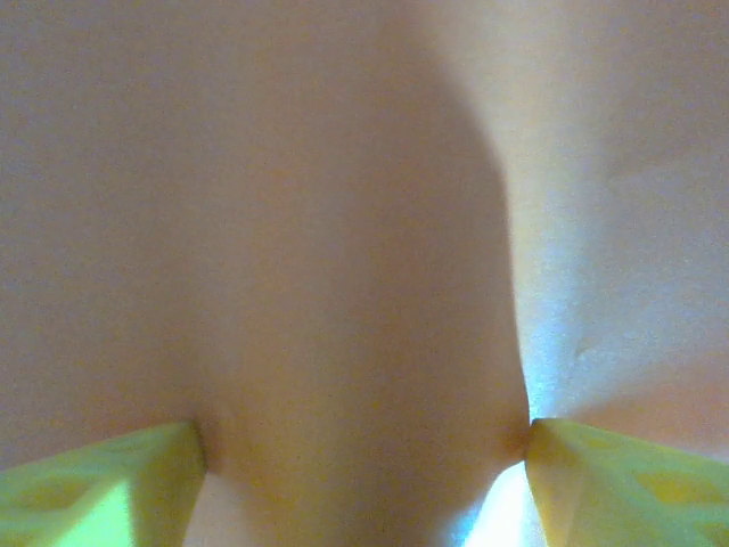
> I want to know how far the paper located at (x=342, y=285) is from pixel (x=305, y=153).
Just about 2.5 centimetres.
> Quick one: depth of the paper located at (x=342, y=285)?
Its depth is about 8.4 centimetres.
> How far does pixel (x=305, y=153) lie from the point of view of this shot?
7.7 centimetres, roughly.
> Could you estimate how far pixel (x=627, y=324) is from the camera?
Roughly 8.7 centimetres from the viewpoint.
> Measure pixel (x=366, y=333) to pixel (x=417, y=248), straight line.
approx 1.9 centimetres
